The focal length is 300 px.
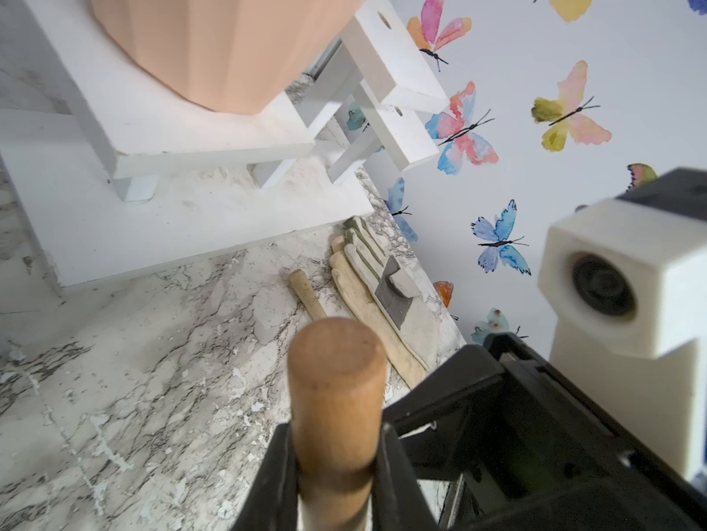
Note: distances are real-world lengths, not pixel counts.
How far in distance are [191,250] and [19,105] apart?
0.597 ft

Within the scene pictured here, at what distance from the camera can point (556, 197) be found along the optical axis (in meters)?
0.599

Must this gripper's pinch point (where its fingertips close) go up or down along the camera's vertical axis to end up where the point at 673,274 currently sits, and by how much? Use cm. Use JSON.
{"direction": "up", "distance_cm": 5.0}

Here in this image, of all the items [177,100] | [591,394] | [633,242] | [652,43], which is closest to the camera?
[633,242]

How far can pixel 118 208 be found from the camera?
250 millimetres

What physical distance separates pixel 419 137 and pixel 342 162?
127 millimetres

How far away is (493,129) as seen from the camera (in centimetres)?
60.9

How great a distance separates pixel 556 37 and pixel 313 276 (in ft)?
1.800

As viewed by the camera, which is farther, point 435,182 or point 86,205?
point 435,182

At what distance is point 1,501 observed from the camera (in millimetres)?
153

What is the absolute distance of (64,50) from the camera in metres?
0.123

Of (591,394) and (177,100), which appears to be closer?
(591,394)

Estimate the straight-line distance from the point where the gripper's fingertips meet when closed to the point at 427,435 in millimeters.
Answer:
42

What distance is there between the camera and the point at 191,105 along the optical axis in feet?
0.536

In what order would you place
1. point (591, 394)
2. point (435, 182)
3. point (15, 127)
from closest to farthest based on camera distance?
1. point (591, 394)
2. point (15, 127)
3. point (435, 182)

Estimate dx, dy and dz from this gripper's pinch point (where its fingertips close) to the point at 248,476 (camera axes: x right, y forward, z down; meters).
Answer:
(-0.086, 0.159, 0.122)

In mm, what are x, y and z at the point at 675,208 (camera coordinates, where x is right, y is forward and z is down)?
(73, 73, -12)

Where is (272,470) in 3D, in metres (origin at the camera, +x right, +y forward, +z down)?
(-0.020, 0.071, 0.047)

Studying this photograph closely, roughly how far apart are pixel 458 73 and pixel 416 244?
344 millimetres

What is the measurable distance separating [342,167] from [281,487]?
1.611ft

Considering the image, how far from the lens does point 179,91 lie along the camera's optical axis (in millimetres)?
154

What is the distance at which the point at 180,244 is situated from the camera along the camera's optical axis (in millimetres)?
279

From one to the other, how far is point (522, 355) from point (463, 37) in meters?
0.638

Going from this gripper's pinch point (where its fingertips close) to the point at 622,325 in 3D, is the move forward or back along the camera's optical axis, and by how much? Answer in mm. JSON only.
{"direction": "back", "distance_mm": 18}

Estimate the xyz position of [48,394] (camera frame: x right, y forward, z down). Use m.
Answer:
(-0.207, 0.184, 0.082)

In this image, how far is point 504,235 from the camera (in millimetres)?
663
